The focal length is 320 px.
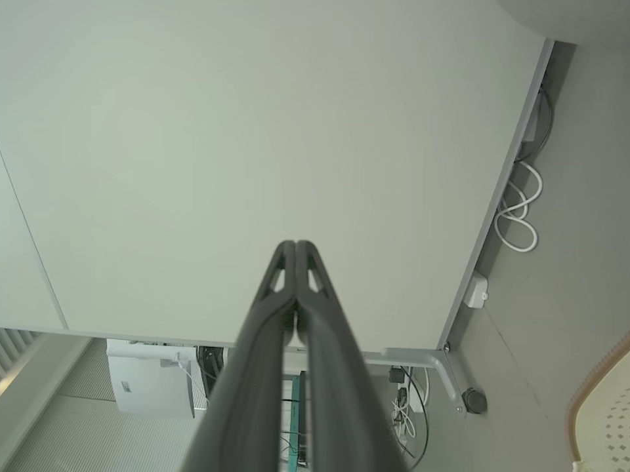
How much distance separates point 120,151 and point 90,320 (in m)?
0.577

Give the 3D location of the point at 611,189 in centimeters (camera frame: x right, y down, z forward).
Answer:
(49.9, -7.9, 54.3)

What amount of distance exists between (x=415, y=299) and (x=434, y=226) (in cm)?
23.5

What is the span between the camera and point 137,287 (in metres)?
0.875

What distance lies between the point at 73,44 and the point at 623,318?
1.078 meters

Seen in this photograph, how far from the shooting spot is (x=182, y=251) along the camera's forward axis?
816 mm

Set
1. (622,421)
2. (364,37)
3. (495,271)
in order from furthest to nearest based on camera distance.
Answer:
(495,271)
(364,37)
(622,421)

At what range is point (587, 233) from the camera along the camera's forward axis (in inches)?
23.21

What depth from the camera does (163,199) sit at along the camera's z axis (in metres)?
0.741

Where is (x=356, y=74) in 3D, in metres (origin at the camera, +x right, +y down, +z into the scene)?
(0.080, -0.314, 0.620)

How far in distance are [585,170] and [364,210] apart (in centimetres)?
42.5

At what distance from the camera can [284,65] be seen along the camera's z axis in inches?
24.00

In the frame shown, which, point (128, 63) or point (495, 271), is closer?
point (128, 63)

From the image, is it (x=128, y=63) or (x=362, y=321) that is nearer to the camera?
(x=128, y=63)

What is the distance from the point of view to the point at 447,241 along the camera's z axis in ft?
2.681

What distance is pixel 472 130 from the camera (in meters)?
0.679

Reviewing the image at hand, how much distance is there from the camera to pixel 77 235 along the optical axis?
0.784 m

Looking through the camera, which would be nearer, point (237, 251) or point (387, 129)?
point (387, 129)

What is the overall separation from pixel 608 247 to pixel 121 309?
1148mm

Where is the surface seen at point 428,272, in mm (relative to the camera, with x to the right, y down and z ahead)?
(299, 96, 863)

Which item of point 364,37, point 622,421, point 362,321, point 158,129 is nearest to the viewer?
point 622,421

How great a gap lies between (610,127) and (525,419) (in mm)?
617

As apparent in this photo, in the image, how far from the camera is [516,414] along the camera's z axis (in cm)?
74.8
